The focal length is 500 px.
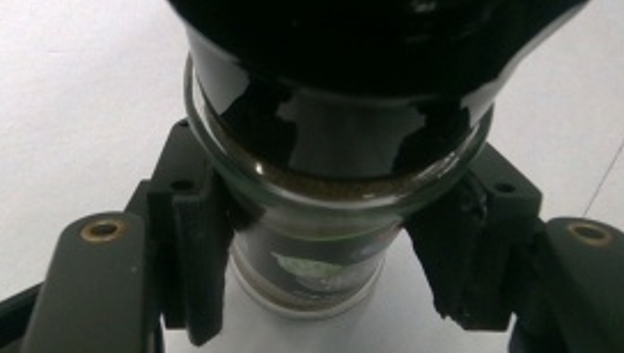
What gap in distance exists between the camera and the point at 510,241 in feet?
0.206

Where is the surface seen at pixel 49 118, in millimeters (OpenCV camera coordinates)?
(-82, -18, 152)

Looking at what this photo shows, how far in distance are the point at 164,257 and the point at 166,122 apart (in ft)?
0.328

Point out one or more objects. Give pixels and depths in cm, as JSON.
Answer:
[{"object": "jar", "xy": [322, 134], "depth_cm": 4.6}]

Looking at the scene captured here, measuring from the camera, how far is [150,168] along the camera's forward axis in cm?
14.7

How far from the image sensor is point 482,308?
0.219ft

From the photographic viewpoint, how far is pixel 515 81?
0.169 metres

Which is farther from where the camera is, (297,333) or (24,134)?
(24,134)

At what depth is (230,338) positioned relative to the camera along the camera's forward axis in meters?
0.127

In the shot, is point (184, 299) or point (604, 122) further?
point (604, 122)

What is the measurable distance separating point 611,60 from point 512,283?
0.144m

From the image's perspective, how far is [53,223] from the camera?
138 mm

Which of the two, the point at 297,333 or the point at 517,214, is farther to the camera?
the point at 297,333

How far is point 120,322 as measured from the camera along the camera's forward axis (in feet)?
0.132

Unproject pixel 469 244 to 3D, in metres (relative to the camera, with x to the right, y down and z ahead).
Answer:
(0.020, 0.009, 0.065)

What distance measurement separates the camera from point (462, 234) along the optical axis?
6.7cm

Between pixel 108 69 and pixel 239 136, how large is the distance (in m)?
0.125
